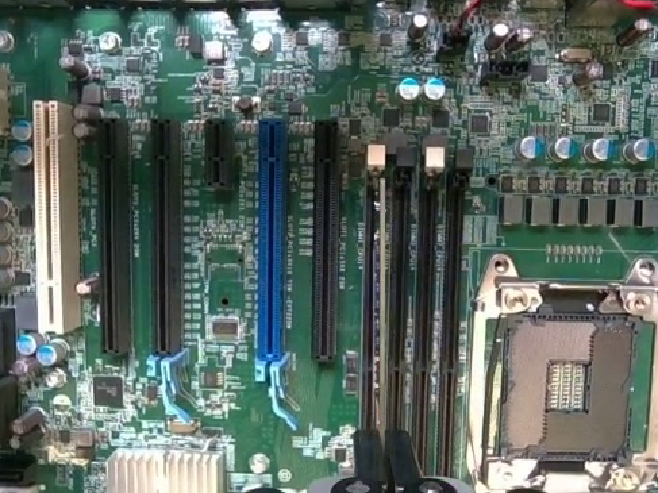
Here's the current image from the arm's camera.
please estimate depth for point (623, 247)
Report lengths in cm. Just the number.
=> 20.1
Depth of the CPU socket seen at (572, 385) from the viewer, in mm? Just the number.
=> 206
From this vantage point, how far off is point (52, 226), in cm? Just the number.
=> 19.7
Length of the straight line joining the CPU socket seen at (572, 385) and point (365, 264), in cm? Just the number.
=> 9.5
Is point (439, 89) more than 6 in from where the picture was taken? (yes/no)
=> yes
